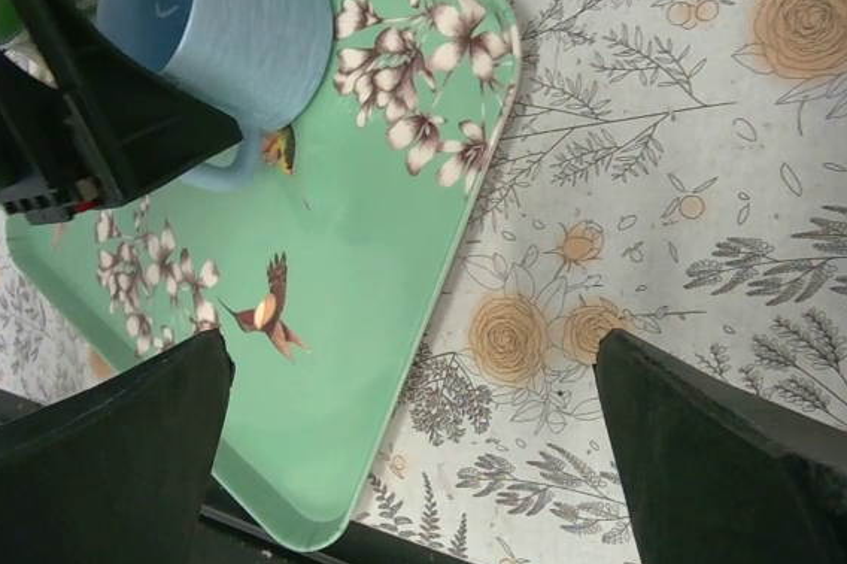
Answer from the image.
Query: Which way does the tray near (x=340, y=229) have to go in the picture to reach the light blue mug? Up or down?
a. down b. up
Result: b. up
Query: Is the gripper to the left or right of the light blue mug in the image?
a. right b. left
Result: a. right
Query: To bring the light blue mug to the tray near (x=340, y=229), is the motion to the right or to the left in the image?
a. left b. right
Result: b. right
